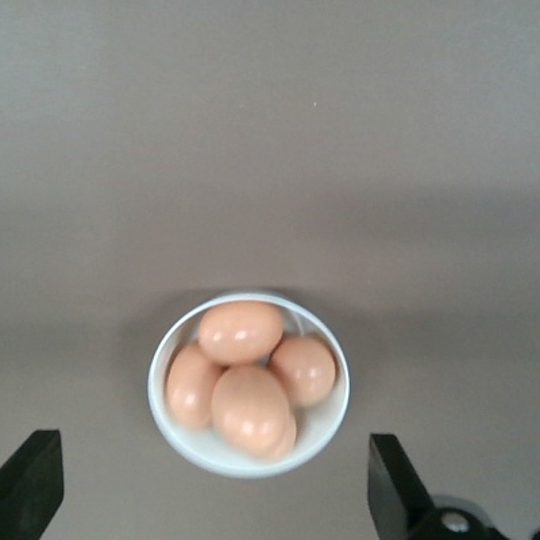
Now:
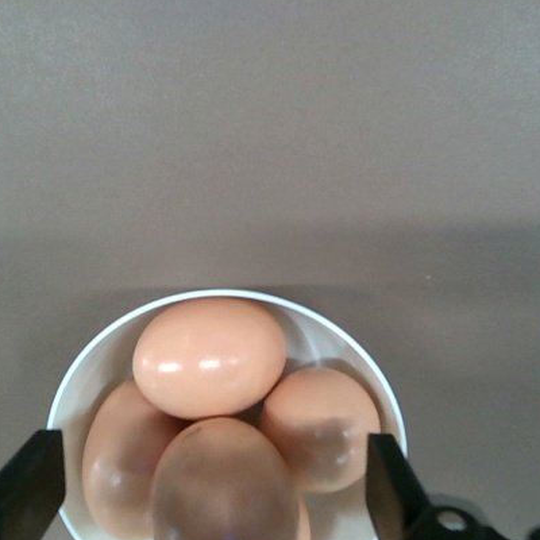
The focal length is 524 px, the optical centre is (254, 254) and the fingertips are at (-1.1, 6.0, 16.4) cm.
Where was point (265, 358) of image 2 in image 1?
[271, 331]
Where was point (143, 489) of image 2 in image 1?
[205, 402]
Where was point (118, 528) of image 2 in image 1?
[191, 423]
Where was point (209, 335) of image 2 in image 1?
[240, 320]
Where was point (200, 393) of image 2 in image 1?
[235, 352]
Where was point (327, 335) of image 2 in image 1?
[308, 322]
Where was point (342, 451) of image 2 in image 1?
[313, 383]
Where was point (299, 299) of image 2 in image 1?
[291, 296]
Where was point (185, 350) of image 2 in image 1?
[227, 329]
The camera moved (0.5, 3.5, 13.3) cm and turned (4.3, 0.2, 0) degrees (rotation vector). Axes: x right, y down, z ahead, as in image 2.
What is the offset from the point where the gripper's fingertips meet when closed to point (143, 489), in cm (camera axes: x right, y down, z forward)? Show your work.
In image 1: (205, 402)
Lens distortion: small
With the camera's turn undone = (205, 402) rotated by (-4.3, -0.2, 0) degrees = (202, 446)
Parallax in x = 202 - 143 = 59 px
Pixels from centre = 202 - 254 = -52 px
Depth = (focal length · move right - pixels from centre · move ahead) / parallax = (524 · 0.5 - (-52) · 13.3) / 59 = (262 - (-691.6)) / 59 = 953.6 / 59 = 16.2 cm
Right of the camera = (x - centre x) · depth / focal length = (143 - 254) · 16.2 / 524 = -3.4 cm
Down from the camera = (y - centre y) · depth / focal length = (489 - 254) · 16.2 / 524 = 7.3 cm
From the fingertips = (right, down, depth) - fingertips = (-3.4, 7.3, 16.2) - (-1.1, 6.0, 16.4) = (-2.3, 1.3, -0.2) cm
Between the fingers? maybe
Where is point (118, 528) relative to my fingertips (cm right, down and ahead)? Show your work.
In image 1: (191, 423)
Lens distortion: small
With the camera's turn undone = (191, 423) rotated by (-4.3, -0.2, 0) degrees = (187, 468)
Parallax in x = 187 - 118 = 69 px
Pixels from centre = 187 - 254 = -67 px
Depth = (focal length · move right - pixels from centre · move ahead) / parallax = (524 · 0.5 - (-67) · 13.3) / 69 = (262 - (-891.1)) / 69 = 1153.1 / 69 = 16.7 cm
Right of the camera = (x - centre x) · depth / focal length = (118 - 254) · 16.7 / 524 = -4.3 cm
Down from the camera = (y - centre y) · depth / focal length = (528 - 254) · 16.7 / 524 = 8.7 cm
From the fingertips = (right, down, depth) - fingertips = (-4.3, 8.7, 16.7) - (-1.1, 6.0, 16.4) = (-3.2, 2.7, 0.3) cm
Between the fingers? no
